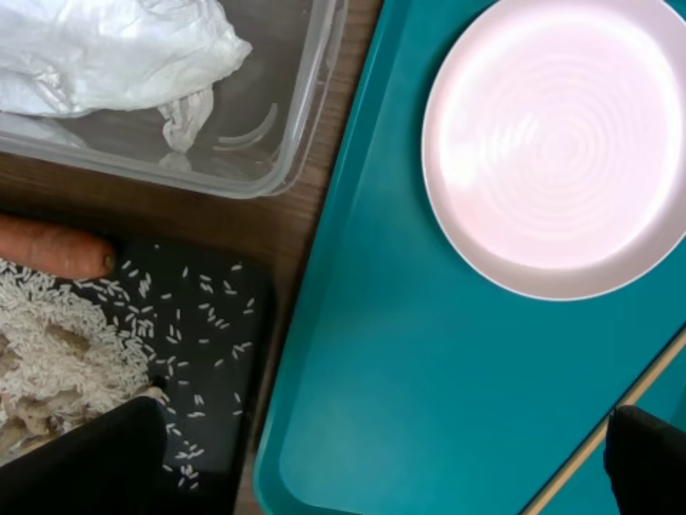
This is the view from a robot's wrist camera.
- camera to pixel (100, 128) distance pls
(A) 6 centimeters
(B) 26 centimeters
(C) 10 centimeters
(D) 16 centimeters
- (B)
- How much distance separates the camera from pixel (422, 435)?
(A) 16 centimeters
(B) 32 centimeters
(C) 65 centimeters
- (B)
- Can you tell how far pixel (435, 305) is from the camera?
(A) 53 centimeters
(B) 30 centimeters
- (B)
